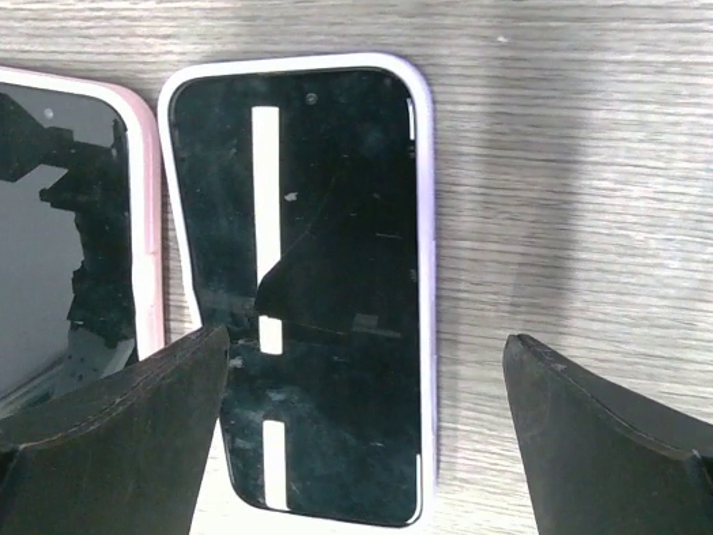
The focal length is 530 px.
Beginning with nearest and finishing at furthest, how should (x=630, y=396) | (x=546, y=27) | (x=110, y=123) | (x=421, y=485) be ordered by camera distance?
(x=630, y=396)
(x=546, y=27)
(x=110, y=123)
(x=421, y=485)

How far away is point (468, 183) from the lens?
5.70 inches

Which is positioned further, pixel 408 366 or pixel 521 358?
pixel 408 366

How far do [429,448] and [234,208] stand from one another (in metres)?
0.096

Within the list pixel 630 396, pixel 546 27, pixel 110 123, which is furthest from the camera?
pixel 110 123

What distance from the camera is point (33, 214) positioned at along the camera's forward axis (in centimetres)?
16.8

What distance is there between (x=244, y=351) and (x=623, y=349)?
11.5 cm

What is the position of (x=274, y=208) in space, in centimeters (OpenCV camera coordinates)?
(-2.3, -1.6, 15.2)

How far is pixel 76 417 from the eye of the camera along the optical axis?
0.085m

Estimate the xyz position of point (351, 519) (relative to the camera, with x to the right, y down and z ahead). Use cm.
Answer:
(-0.2, 8.8, 18.3)

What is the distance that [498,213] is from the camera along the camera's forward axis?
5.72 inches

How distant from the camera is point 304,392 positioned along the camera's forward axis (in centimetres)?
17.1

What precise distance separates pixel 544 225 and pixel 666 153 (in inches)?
1.33

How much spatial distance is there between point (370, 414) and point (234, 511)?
0.271 feet

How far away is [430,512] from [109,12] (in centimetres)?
18.3

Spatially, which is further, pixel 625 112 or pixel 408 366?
pixel 408 366

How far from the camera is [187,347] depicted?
12.9 centimetres

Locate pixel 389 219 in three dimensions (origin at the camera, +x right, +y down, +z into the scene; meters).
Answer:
(0.009, -0.013, 0.145)

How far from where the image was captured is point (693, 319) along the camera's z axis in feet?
0.465

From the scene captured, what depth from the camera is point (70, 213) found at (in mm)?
165

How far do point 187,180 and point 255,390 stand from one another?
0.070 meters

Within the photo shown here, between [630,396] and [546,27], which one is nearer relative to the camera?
[630,396]

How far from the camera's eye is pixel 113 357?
0.589 ft
